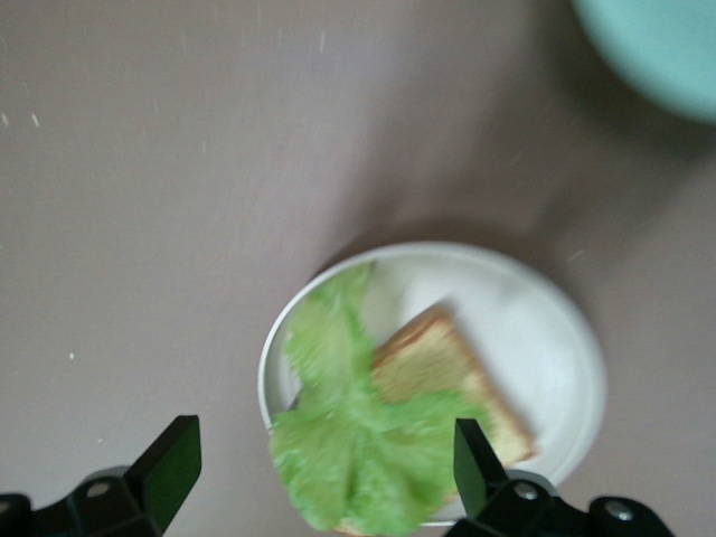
Question: How far is the spot at 491,500 from me, looking through this camera?
[A] 73 millimetres
[B] 145 millimetres
[C] 103 millimetres
Answer: C

Question: What distance is the spot at 84,37 from the camera at?
[A] 848 millimetres
[B] 441 millimetres
[C] 229 millimetres
Answer: C

Question: The spot at 448,345 is how far from the camera?
[A] 246 millimetres
[B] 139 millimetres
[C] 433 millimetres
Answer: A

Question: Report the depth value at the spot at 410,157.
[A] 385 millimetres
[B] 233 millimetres
Answer: B

Question: Between the spot at 491,500 and the spot at 448,345, how far is it?
[A] 88 millimetres
[B] 394 millimetres
[C] 239 millimetres
[D] 145 millimetres
Answer: D

